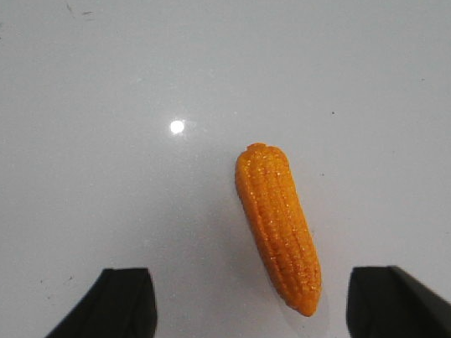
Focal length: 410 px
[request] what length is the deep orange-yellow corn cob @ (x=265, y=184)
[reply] 0.137 meters
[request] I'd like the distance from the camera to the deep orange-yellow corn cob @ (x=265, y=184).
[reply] 0.315 meters
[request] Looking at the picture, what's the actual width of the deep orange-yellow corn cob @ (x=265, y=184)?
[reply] 0.040 meters
